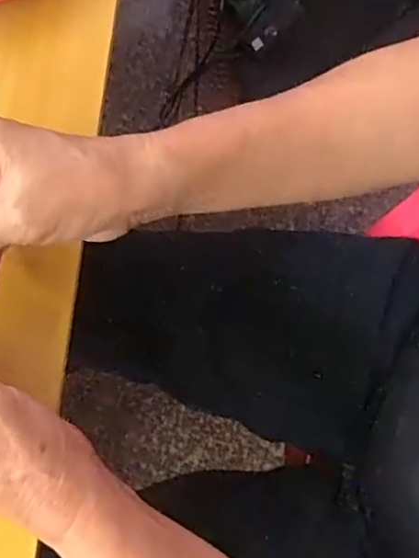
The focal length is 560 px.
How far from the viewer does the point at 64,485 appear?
0.246 m

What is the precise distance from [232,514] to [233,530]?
12 millimetres

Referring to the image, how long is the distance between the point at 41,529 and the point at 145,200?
0.162 meters

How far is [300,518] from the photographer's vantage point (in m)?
0.457

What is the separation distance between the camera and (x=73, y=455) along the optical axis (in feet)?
0.842

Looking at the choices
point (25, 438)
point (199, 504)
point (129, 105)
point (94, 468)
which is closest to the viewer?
point (25, 438)

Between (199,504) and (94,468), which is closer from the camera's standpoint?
(94,468)

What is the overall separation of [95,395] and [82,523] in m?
0.581

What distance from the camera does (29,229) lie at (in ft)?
0.834

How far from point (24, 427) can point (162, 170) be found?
137mm

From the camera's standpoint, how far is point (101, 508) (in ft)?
0.843

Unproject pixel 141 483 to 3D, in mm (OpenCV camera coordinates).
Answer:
(-98, 292, 797)

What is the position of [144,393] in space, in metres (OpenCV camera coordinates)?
(-0.098, 0.171, 0.829)

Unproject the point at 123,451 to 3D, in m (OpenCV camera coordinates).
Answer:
(-0.126, 0.250, 0.806)

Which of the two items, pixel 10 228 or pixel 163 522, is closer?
pixel 10 228

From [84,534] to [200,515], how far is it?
0.226 m

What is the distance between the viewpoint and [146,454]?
0.811m

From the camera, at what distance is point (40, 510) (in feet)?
0.814

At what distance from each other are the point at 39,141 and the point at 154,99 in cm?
77.0

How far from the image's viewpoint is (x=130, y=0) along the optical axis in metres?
1.122

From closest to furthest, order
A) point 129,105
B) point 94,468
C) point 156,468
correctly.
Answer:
1. point 94,468
2. point 156,468
3. point 129,105

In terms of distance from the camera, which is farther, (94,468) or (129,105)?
(129,105)

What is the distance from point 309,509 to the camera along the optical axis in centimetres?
45.8
